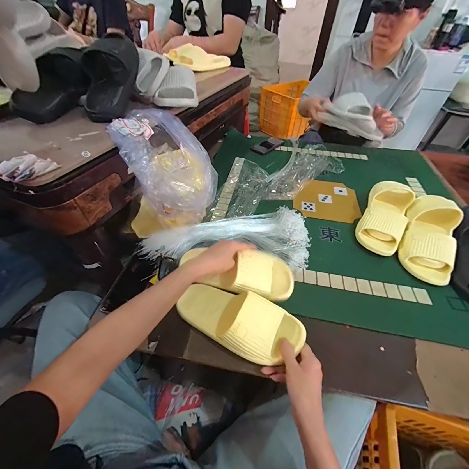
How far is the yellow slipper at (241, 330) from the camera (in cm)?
40.8
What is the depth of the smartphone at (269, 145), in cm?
98.2
